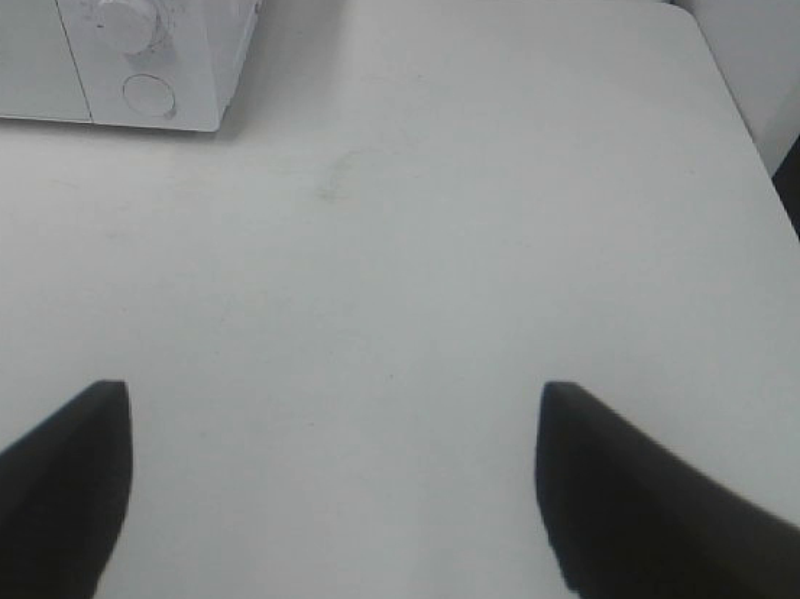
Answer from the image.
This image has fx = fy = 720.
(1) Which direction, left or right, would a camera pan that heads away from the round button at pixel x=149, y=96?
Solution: Right
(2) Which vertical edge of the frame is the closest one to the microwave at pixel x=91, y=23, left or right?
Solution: Left
